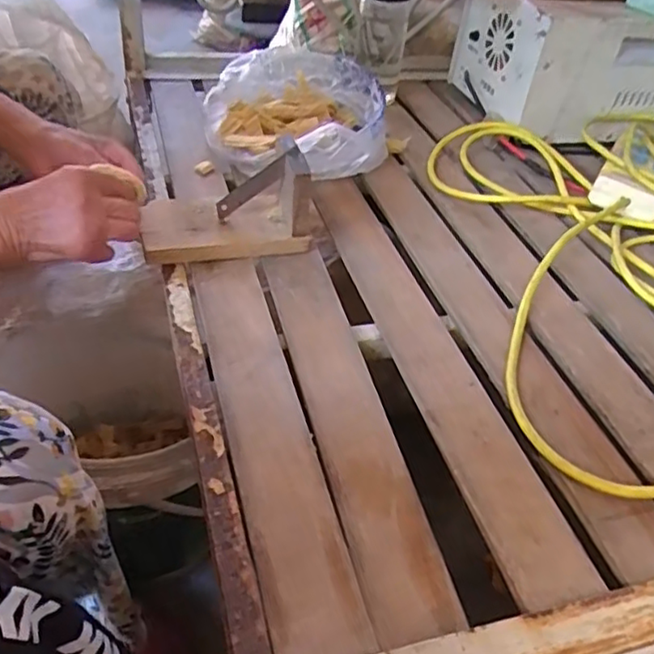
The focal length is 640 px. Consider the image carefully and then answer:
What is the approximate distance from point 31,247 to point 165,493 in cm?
25.2

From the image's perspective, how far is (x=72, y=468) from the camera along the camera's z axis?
38.3cm

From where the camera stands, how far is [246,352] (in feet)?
1.731

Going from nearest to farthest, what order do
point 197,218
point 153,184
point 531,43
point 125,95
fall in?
point 197,218
point 153,184
point 531,43
point 125,95

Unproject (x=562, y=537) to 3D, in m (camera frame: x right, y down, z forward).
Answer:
(0.160, 0.142, 0.437)

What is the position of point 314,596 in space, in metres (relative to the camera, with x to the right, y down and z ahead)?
(-0.007, 0.161, 0.385)

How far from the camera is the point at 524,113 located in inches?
33.41

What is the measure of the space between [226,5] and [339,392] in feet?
5.768

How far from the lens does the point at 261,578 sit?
0.392 m

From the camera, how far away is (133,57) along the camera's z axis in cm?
95.1

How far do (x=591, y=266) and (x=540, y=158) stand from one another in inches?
9.27

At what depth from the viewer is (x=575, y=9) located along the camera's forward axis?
0.796m

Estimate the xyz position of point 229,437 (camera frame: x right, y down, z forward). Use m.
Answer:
(-0.071, 0.080, 0.465)

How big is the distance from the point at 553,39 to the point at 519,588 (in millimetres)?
663

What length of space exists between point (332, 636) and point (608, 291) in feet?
1.475

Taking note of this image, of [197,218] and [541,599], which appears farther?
[197,218]

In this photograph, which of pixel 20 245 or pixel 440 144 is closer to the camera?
pixel 20 245

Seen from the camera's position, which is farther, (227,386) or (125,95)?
(125,95)

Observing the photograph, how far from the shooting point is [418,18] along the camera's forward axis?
1031mm

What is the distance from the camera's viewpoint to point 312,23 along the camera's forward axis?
1.063 meters

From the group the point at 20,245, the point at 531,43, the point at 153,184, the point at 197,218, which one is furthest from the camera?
the point at 531,43

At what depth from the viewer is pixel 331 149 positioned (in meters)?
0.749

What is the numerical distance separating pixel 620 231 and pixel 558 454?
0.352m
